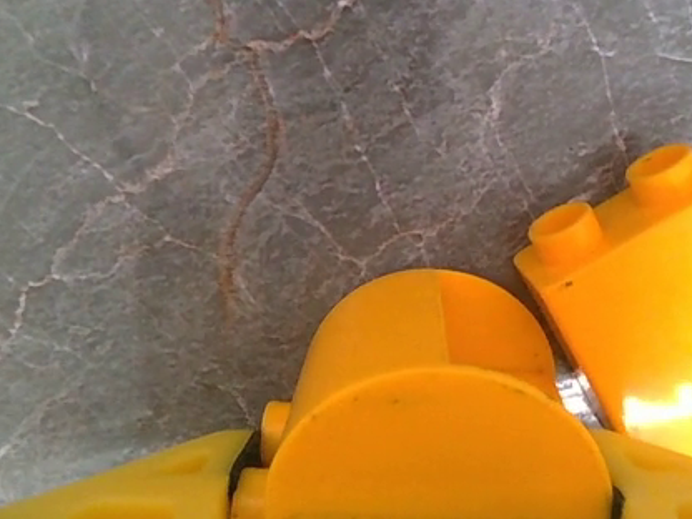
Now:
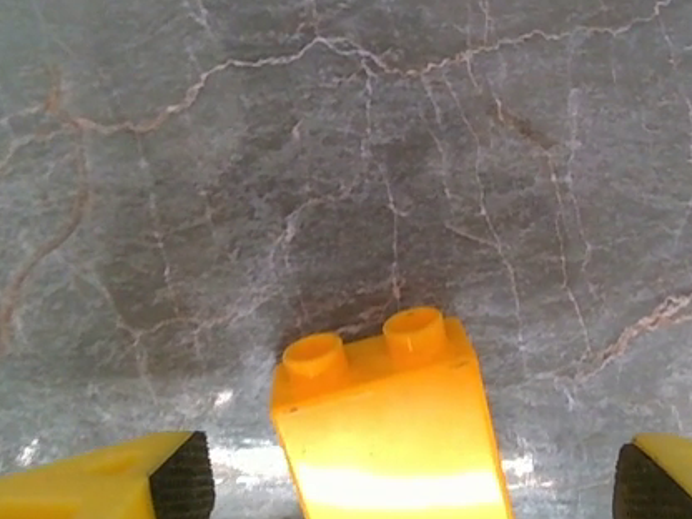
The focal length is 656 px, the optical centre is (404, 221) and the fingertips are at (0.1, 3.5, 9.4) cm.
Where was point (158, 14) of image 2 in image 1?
out of view
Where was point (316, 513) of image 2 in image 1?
[616, 390]
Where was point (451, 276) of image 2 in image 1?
[675, 111]
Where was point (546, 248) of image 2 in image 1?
out of view
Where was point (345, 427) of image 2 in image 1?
[626, 288]
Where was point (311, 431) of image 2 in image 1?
[591, 302]
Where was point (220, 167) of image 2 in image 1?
[407, 54]
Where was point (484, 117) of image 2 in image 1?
out of view
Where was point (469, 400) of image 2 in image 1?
out of view
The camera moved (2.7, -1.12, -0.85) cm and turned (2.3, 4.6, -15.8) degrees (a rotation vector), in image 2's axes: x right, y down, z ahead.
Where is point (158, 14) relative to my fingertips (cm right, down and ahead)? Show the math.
Match in image 1: out of view, so can't triangulate
Depth ≈ 9.3 cm
Right of the camera = (x - centre x) · depth / focal length = (158 - 404) · 9.3 / 656 = -3.5 cm
Down from the camera = (y - centre y) · depth / focal length = (14 - 221) · 9.3 / 656 = -2.9 cm
Offset = (right, down, depth) - fingertips = (-3.5, -2.9, 9.3) - (0.1, 3.5, 9.4) = (-3.6, -6.4, -0.1) cm
Would closing now pinch that exact spot? no
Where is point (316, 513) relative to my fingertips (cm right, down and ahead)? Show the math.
Match in image 1: (616, 390)
Lens distortion: small
Corrected for the turn = (616, 390) rotated by (-2.3, -4.6, 15.8) degrees = (505, 459)
Shift in x = 505 - 316 = 189 px
Pixels from centre = 505 - 404 = 101 px
Depth = (focal length · move right - pixels from centre · move ahead) / shift = (656 · 2.7 - 101 · (-0.85)) / 189 = (1771.2 - (-85.85)) / 189 = 1857.05 / 189 = 9.8 cm
Right of the camera = (x - centre x) · depth / focal length = (316 - 404) · 9.8 / 656 = -1.3 cm
Down from the camera = (y - centre y) · depth / focal length = (513 - 221) · 9.8 / 656 = 4.4 cm
Offset = (right, down, depth) - fingertips = (-1.3, 4.4, 9.8) - (0.1, 3.5, 9.4) = (-1.4, 0.9, 0.4) cm
Would closing now pinch that exact spot? maybe
